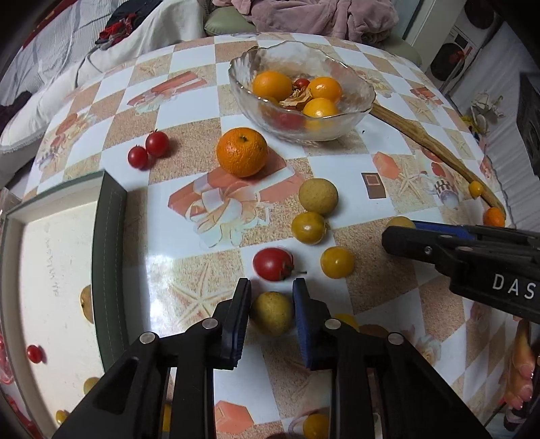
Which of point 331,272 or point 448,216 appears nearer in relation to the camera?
point 331,272

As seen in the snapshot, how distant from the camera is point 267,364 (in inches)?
4.47

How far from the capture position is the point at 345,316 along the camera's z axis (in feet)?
0.378

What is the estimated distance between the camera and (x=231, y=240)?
0.137m

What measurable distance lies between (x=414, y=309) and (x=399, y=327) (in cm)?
2.2

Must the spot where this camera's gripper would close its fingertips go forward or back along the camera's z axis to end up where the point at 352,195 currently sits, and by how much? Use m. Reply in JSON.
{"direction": "forward", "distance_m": 0.026}

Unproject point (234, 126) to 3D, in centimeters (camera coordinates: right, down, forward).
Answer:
(-3.4, -9.4, 16.9)

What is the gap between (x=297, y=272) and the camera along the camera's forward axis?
0.134m

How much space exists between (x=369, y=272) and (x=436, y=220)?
10.3 centimetres

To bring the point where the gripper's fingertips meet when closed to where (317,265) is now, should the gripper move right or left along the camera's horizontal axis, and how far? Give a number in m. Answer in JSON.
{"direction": "right", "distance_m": 0.031}

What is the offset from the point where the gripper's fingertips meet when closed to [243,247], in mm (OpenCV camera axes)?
(-19, -24, 6)

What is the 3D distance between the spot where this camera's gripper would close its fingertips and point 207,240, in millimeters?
52

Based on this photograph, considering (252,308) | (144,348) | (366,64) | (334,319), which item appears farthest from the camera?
(366,64)

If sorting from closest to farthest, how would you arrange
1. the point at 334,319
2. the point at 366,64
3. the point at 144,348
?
the point at 144,348, the point at 334,319, the point at 366,64

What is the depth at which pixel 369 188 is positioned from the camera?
160mm

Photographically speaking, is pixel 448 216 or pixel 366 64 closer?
pixel 448 216

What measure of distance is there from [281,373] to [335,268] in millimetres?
77

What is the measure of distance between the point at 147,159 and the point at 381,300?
21.6cm

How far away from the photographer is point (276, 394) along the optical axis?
10.7cm

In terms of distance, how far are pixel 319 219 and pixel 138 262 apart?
0.423 ft

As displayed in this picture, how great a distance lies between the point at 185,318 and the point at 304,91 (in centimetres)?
20.7

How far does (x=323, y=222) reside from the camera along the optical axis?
128mm

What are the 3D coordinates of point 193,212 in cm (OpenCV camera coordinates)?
(-5.6, -1.3, 14.1)

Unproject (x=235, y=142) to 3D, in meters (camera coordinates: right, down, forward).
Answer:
(-0.024, -0.058, 0.128)

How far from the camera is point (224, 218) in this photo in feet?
0.464

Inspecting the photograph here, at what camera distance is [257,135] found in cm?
13.2
